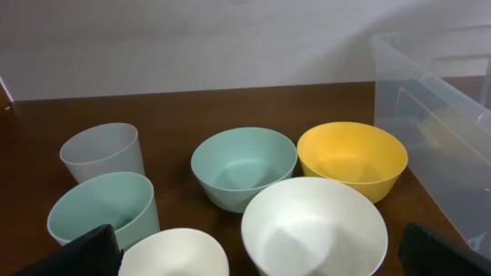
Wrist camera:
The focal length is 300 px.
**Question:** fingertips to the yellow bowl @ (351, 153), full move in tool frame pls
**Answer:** It's 12 centimeters right, 12 centimeters down and 27 centimeters forward.

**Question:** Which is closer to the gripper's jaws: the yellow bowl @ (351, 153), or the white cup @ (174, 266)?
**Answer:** The white cup is the closer one.

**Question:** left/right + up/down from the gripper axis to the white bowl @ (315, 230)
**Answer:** Aligning the claw with the white bowl @ (315, 230) in the end effector's frame takes 5 centimeters right and 14 centimeters down.

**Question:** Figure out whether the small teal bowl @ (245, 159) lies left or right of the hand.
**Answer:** The small teal bowl @ (245, 159)? left.

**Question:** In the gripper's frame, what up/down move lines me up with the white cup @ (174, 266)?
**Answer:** The TCP, moving up or down in the end effector's frame to center on the white cup @ (174, 266), needs to go 13 centimeters down.

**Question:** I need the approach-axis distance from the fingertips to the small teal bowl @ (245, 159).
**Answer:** That'd be 27 centimeters.

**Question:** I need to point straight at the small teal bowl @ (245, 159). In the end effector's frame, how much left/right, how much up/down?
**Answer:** You'd move 2 centimeters left and 13 centimeters down.

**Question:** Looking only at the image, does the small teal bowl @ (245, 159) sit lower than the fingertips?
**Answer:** No.

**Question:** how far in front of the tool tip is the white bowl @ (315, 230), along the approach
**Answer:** Roughly 14 centimeters ahead of the tips.

